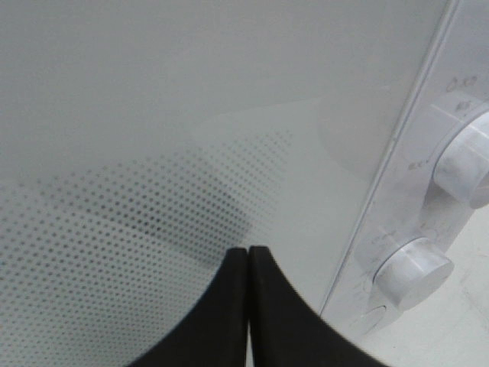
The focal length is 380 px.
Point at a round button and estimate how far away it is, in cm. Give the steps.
Position in the image: (418, 267)
Edges: (387, 298), (438, 248)
Apparent size = √((438 - 387)² + (298 - 248)²) = 71 px
Real size ≈ 4.2 cm
Depth = focal length · real size / apparent size = 380 · 4.2 / 71 = 22.5 cm
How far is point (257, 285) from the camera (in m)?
0.091
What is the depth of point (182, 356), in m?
0.064
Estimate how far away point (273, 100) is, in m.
0.114
